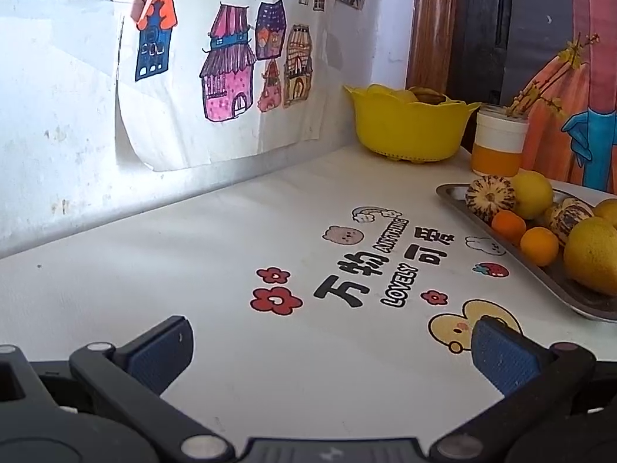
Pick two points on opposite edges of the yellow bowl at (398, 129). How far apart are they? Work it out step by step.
Real size ≈ 16.0 cm
Edge pixels: (355, 116), (461, 136)
Size in the image = √((461 − 355)² + (136 − 116)²) = 108 px
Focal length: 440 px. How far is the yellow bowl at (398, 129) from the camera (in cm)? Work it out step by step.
Depth = focal length × real size ÷ size in the image = 440 × 16.0 ÷ 108 = 65.2 cm
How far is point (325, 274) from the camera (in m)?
0.291
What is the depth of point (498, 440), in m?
0.059
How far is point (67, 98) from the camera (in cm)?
23.4
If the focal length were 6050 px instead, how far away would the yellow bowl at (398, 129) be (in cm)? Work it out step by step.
Depth = focal length × real size ÷ size in the image = 6050 × 16.0 ÷ 108 = 896.3 cm
